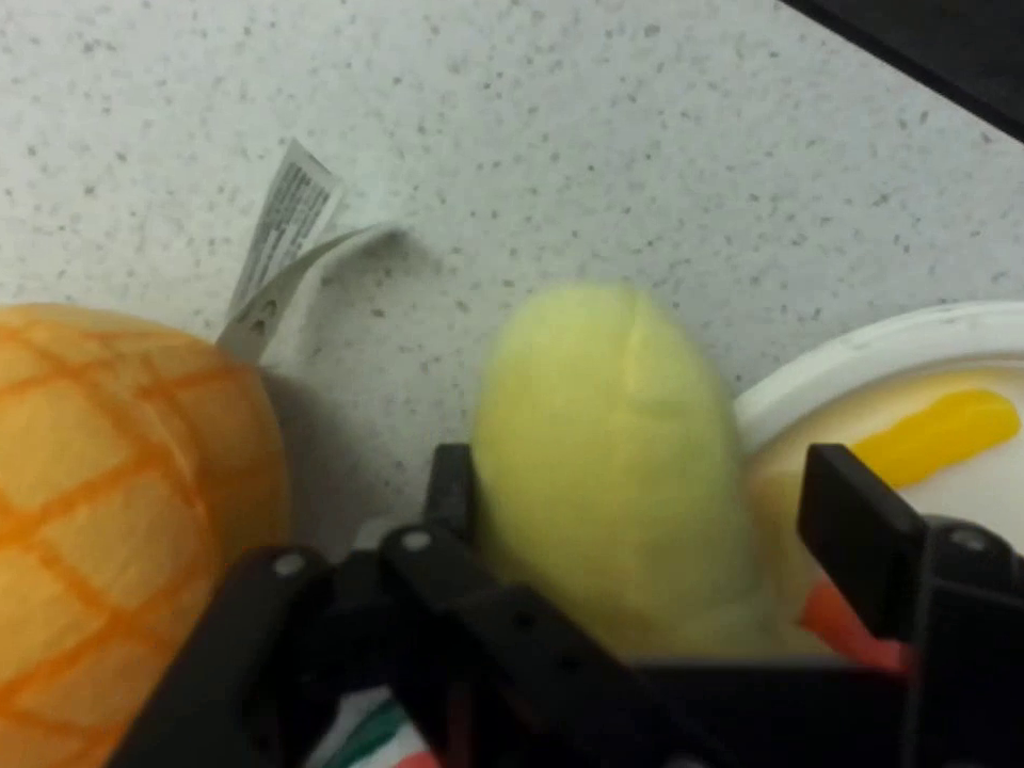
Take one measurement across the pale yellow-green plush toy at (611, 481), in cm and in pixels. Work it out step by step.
True span ≈ 5.2 cm
Endpoints: (482, 508), (738, 455)
Span in pixels = √((738 − 482)² + (508 − 455)²) = 261 px
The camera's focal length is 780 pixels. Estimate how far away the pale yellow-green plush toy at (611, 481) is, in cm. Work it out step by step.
Distance = focal length × true span ÷ span in pixels = 780 × 5.2 ÷ 261 = 15.5 cm
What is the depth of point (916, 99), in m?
0.171
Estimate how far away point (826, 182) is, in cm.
17.5
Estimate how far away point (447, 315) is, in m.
0.181
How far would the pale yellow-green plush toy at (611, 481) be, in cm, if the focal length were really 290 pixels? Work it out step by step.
Distance = focal length × true span ÷ span in pixels = 290 × 5.2 ÷ 261 = 5.8 cm
